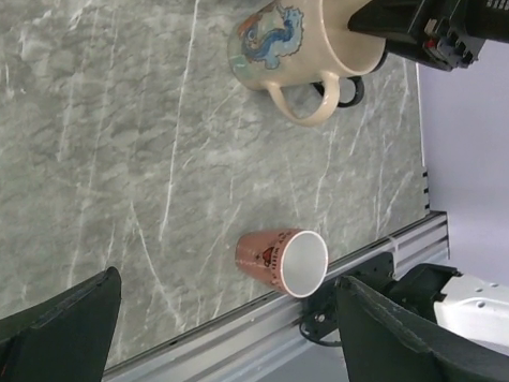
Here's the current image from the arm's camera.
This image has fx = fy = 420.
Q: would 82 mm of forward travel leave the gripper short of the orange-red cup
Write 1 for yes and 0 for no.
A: 1
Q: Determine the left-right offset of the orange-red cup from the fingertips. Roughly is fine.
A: 38 mm right
